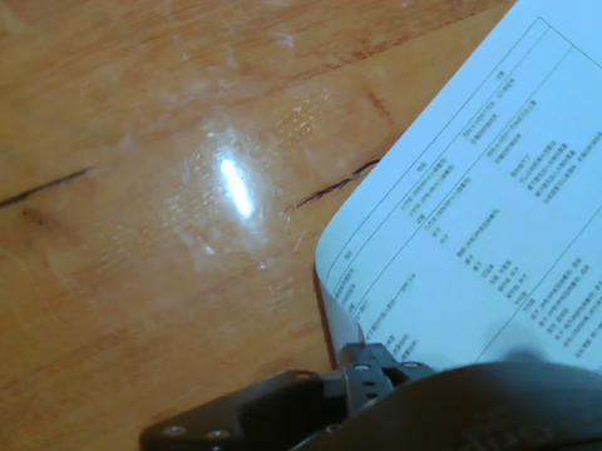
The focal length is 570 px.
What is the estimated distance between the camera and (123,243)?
27.9cm

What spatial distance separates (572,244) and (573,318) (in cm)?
3.7

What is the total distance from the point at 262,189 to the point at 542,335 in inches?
6.11

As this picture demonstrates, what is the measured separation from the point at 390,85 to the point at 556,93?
0.084 m

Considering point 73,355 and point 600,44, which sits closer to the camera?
point 73,355

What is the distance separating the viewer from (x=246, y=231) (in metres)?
0.283

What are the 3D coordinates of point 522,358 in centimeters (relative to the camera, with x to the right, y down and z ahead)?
(10.8, 6.5, 28.4)

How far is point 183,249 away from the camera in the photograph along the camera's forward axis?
280 millimetres

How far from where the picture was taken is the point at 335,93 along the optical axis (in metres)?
0.293

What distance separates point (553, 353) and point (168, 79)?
0.236 metres

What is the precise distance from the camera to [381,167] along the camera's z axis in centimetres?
29.0

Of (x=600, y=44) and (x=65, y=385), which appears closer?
(x=65, y=385)

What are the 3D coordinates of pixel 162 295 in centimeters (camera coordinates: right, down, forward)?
(-6.9, 3.5, 27.8)

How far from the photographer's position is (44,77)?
0.932 feet

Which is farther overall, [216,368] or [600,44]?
[600,44]

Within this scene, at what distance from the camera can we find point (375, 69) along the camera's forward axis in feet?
0.968

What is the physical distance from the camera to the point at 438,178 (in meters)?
0.291

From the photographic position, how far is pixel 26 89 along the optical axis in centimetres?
28.3

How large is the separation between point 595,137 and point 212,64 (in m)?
0.198

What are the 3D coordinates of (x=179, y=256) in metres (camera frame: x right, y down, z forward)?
(-0.060, 0.015, 0.280)

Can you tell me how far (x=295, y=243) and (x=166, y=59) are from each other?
11.6 centimetres
